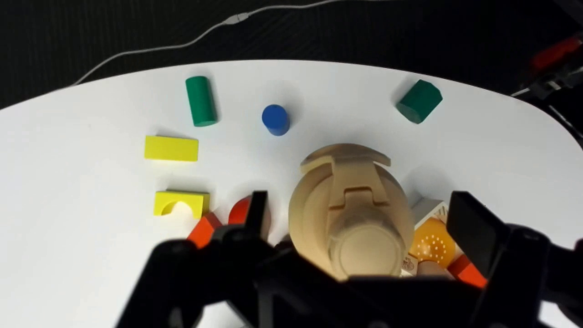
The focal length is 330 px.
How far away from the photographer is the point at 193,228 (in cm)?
45.8

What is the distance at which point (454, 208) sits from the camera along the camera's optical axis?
15.2cm

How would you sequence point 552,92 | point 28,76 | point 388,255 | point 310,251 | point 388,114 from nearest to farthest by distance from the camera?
point 388,255 < point 310,251 < point 552,92 < point 388,114 < point 28,76

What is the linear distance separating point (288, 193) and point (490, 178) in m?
0.27

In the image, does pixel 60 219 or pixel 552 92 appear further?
pixel 60 219

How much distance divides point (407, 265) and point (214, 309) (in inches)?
10.15

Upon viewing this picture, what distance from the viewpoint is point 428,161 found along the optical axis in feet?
1.48

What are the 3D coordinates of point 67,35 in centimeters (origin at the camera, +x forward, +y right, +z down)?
(133.5, -90.6, -51.8)

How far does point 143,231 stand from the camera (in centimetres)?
46.2

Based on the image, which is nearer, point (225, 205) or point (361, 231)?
point (361, 231)

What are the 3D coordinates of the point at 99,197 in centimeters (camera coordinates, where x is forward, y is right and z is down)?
(46.7, -27.3, 4.6)

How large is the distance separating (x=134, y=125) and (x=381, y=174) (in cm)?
38.9

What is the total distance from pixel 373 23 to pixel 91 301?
1265mm

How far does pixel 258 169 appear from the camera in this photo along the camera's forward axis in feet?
1.51

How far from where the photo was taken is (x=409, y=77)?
0.46 meters

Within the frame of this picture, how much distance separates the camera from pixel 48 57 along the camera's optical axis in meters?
1.33

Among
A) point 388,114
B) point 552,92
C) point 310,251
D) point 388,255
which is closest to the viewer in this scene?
point 388,255

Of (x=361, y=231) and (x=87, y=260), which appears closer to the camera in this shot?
(x=361, y=231)

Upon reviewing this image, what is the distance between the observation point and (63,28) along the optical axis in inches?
52.67

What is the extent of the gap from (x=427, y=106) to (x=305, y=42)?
986mm

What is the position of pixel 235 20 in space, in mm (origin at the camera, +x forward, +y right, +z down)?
(1320, -233, -570)

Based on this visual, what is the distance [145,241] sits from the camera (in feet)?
1.51

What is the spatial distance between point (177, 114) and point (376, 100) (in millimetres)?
278
